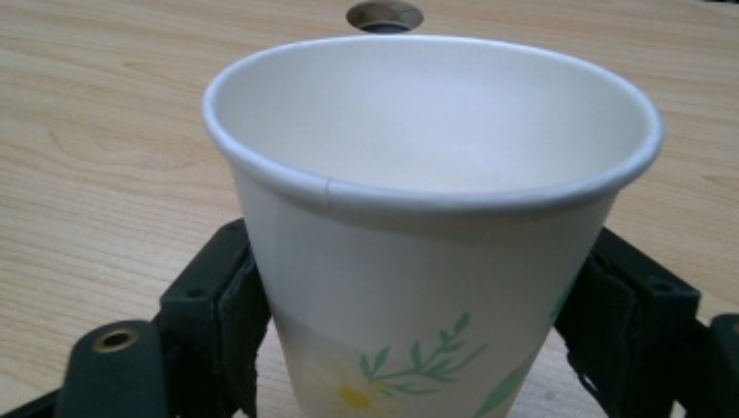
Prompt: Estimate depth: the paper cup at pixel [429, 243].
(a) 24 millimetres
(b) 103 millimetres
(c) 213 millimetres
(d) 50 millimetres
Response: (d)

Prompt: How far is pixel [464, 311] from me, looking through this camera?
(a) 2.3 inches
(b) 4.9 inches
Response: (a)

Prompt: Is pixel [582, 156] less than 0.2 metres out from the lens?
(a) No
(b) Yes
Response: (b)

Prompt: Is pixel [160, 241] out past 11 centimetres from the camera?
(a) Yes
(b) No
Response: (a)

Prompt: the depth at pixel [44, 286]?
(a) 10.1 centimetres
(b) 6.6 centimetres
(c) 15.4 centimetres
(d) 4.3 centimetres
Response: (c)

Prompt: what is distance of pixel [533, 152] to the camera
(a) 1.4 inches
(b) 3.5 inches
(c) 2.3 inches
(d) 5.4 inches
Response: (b)

